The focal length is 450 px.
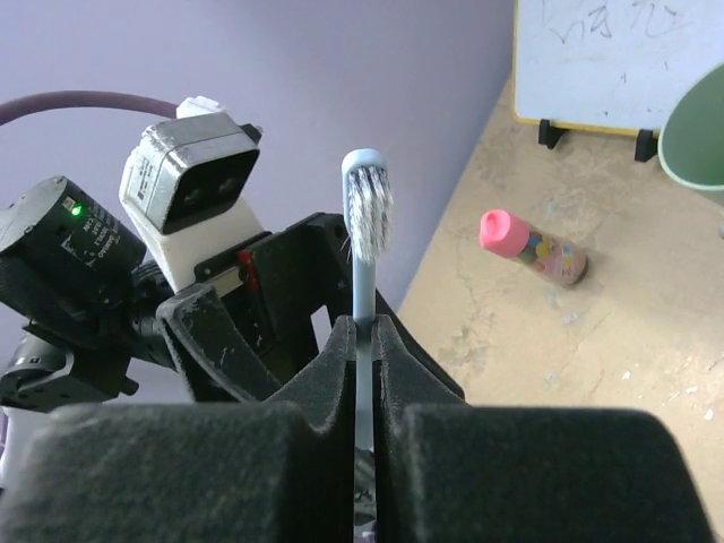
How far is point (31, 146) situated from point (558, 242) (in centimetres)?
63.4

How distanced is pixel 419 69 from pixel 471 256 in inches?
12.59

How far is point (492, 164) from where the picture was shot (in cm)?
68.2

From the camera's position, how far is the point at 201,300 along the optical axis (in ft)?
0.567

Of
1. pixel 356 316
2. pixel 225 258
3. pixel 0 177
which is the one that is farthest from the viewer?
pixel 0 177

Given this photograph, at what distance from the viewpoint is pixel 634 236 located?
44.1 centimetres

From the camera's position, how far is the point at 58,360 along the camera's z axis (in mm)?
253

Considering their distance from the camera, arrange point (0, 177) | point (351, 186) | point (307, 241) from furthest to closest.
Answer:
point (0, 177)
point (307, 241)
point (351, 186)

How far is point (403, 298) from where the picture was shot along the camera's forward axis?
82.8cm

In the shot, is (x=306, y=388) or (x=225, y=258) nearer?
(x=306, y=388)

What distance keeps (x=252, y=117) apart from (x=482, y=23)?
0.413m

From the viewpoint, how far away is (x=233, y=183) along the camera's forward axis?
0.633 feet

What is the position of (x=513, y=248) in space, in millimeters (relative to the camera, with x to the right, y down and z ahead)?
(139, -28, 432)

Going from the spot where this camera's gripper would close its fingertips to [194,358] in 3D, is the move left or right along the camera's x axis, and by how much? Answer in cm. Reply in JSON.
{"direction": "left", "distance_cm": 6.6}

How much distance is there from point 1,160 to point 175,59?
24.9 centimetres

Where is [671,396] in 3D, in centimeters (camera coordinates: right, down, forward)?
(25.2, 9.9, 36.6)

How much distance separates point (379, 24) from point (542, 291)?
18.57 inches

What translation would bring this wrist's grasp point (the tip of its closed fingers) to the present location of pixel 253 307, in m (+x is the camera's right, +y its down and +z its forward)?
(-0.055, -0.001, 0.065)

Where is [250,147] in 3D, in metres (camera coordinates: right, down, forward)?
(-0.049, -0.053, 0.182)

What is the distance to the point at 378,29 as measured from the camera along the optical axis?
0.677 metres

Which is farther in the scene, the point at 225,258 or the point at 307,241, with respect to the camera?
the point at 307,241

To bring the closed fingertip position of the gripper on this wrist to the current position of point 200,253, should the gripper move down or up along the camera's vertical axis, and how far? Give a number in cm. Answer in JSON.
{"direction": "up", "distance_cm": 2.7}

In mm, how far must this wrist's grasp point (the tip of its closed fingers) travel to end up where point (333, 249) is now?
87

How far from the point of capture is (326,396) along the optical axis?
0.081 m

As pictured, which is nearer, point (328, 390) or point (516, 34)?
point (328, 390)

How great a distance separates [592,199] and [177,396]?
643 millimetres

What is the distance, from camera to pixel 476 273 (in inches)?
24.91
